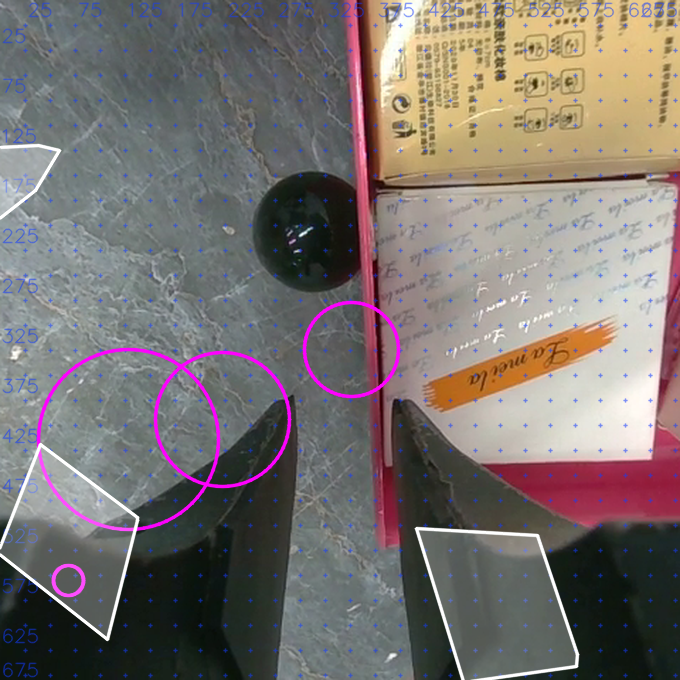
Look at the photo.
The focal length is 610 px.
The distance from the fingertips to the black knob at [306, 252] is 4.0 centimeters.
